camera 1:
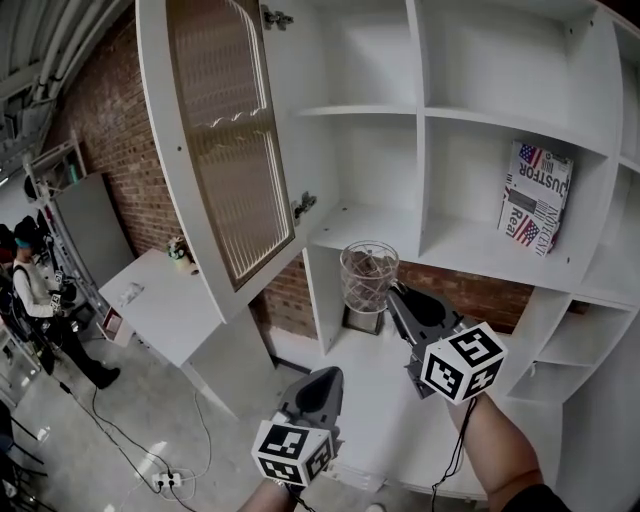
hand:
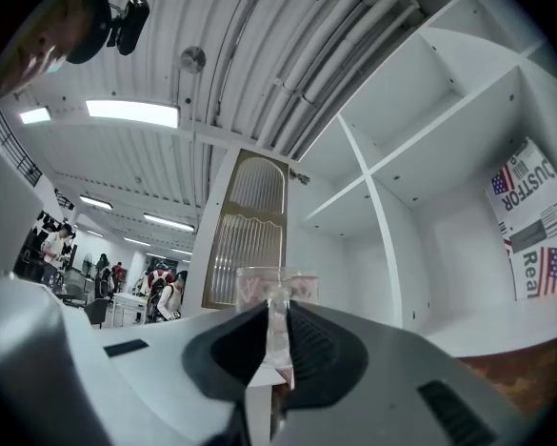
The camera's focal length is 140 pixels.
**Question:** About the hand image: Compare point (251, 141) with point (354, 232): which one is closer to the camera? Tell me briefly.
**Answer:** Of point (251, 141) and point (354, 232), the shallower in depth is point (354, 232).

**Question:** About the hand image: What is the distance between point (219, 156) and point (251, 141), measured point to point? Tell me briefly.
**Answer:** The distance of point (219, 156) from point (251, 141) is about 22.4 in.

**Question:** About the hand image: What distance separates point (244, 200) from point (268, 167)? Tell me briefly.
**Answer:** A string stretched from point (244, 200) to point (268, 167) would measure 7.8 in.

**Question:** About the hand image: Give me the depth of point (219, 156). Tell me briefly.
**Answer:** Point (219, 156) is at a depth of 71.4 in.

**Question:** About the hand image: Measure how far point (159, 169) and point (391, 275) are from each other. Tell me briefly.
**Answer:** The Euclidean distance from point (159, 169) to point (391, 275) measures 115.7 in.

